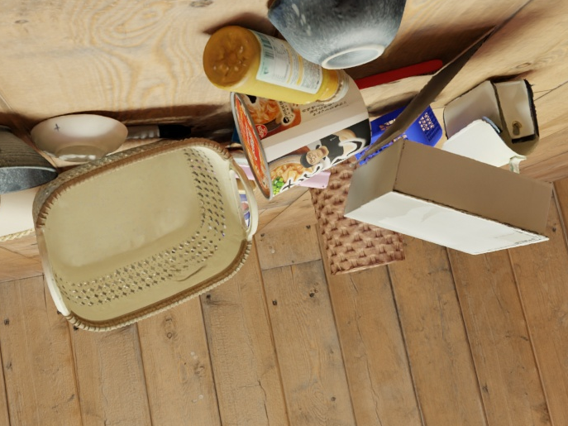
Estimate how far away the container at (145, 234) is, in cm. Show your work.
Edge pixels: (42, 268), (252, 191)
True span ≈ 25.7 cm
Span in the image = √((252 - 42)² + (268 - 191)²) = 224 px
Focal length ≈ 760 px
Depth = focal length × true span / span in the image = 760 × 25.7 / 224 = 87.2 cm
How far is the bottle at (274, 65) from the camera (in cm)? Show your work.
Edge pixels: (204, 48), (344, 92)
True span ≈ 13.2 cm
Span in the image = √((344 - 204)² + (92 - 48)²) = 147 px
Depth = focal length × true span / span in the image = 760 × 13.2 / 147 = 68.2 cm
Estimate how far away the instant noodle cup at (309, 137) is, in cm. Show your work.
Edge pixels: (233, 141), (368, 119)
True span ≈ 14.7 cm
Span in the image = √((368 - 233)² + (141 - 119)²) = 137 px
Depth = focal length × true span / span in the image = 760 × 14.7 / 137 = 81.5 cm
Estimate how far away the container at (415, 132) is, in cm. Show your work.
Edge pixels: (357, 155), (442, 133)
True span ≈ 12.0 cm
Span in the image = √((442 - 357)² + (155 - 133)²) = 88 px
Depth = focal length × true span / span in the image = 760 × 12.0 / 88 = 103.6 cm
